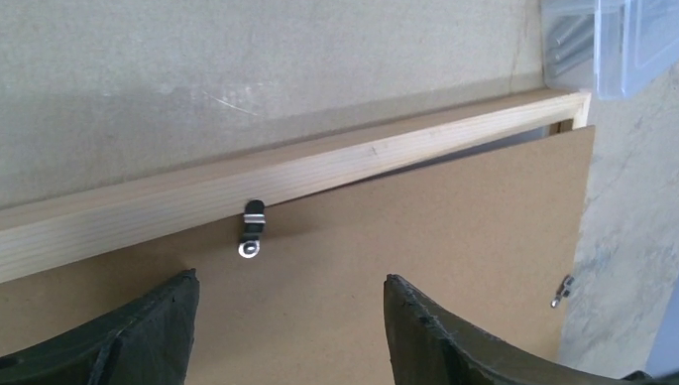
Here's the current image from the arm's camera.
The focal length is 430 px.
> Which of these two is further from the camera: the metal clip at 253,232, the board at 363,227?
The board.
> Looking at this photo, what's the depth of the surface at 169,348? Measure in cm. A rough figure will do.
11 cm.
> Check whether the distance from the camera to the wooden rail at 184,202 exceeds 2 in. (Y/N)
Y.
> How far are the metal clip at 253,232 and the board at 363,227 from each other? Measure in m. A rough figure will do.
0.05 m.
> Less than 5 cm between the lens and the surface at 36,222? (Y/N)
N.
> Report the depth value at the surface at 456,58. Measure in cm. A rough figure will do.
21 cm.
